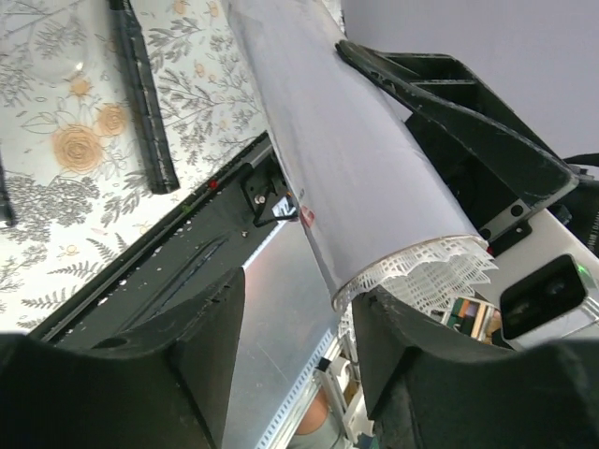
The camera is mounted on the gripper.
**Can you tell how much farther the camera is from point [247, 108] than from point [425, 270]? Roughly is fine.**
Looks like 331 mm.

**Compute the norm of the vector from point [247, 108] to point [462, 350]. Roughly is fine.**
Just about 460 mm.

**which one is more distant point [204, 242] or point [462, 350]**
Point [204, 242] is further.

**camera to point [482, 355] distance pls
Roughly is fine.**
Around 64 mm.

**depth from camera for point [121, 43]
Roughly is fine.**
Around 316 mm.

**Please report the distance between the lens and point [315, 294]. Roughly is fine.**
Estimated at 738 mm.

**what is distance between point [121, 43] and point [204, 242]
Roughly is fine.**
I'd say 236 mm.

